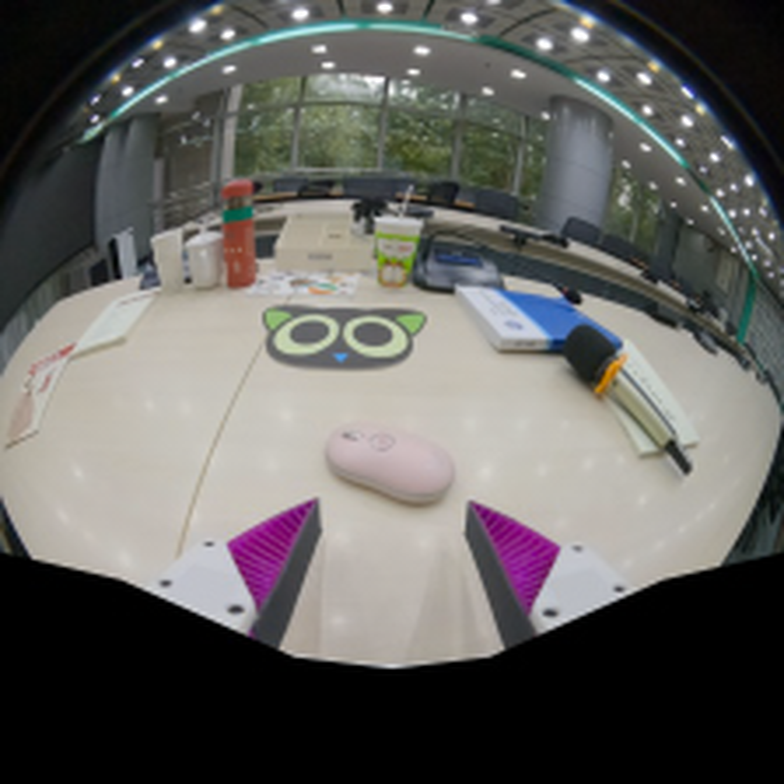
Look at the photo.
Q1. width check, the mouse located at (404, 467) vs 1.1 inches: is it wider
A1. yes

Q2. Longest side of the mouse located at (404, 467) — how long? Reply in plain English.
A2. Looks like 4.0 inches.

